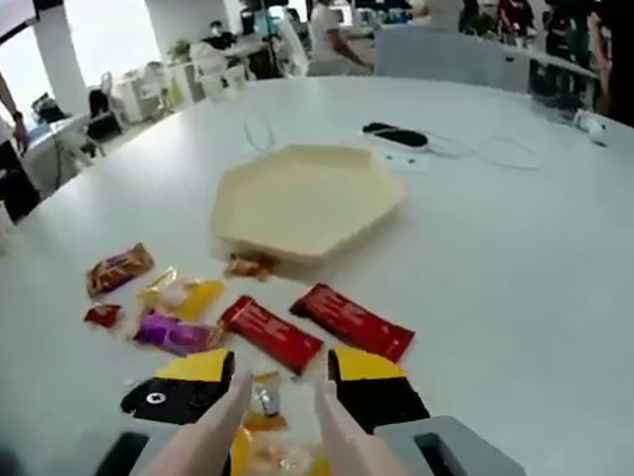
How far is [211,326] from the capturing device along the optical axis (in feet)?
0.720

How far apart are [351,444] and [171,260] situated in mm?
288

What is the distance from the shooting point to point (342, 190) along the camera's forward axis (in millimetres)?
352

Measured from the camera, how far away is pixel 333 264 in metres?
0.273

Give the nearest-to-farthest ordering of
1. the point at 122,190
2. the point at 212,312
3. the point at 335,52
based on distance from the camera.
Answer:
the point at 212,312 < the point at 122,190 < the point at 335,52

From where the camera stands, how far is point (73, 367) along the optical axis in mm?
186

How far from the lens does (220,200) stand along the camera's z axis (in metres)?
0.325

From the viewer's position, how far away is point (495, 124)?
498mm

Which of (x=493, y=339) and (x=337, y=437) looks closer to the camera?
(x=337, y=437)

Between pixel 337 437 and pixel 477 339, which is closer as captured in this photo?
pixel 337 437

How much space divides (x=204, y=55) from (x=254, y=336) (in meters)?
3.605

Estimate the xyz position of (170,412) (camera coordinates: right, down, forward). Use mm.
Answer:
(-35, 45, 58)

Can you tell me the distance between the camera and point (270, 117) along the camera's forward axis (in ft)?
2.027

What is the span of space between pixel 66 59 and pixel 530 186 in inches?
208.84

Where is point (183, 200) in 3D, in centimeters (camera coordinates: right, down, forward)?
(-18.8, -5.2, 38.5)

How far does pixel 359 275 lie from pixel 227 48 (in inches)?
160.20

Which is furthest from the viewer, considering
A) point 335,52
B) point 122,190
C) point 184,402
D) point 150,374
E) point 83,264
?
point 335,52

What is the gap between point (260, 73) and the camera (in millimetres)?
3510

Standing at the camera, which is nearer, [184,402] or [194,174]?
[184,402]

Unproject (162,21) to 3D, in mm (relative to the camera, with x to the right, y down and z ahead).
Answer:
(-2673, -3841, 3691)

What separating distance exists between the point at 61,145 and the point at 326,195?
2325 mm

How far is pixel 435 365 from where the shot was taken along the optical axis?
0.188 metres

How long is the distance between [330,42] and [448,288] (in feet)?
6.913
